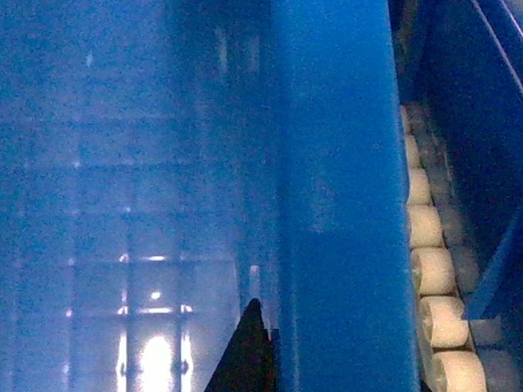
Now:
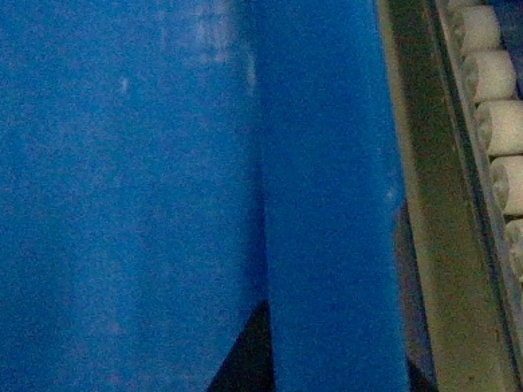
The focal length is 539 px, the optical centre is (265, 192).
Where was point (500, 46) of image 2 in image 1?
[423, 127]
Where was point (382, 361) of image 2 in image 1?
on the gripper
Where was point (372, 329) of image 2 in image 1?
on the gripper
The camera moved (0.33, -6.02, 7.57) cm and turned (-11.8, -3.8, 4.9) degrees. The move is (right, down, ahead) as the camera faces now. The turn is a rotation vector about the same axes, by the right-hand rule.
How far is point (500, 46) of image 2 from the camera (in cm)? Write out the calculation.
Match in image 1: (423, 127)
Lens distortion: small
With the camera's turn undone = (423, 127) rotated by (11.8, 3.8, -4.9) degrees = (460, -9)
Shift in y = -9 - 46 = -55 px
Pixels from centre = -9 - 192 = -201 px
Depth = (focal length * move down - pixels from centre * move ahead) / shift = (539 * (-6.02) - (-201) * 7.57) / (-55) = (-3244.78 - (-1521.57)) / (-55) = -1723.21 / (-55) = 31.3 cm
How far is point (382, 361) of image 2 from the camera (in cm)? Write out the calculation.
Match in image 1: it moves with the camera, so can't triangulate
Depth ≈ 6.4 cm
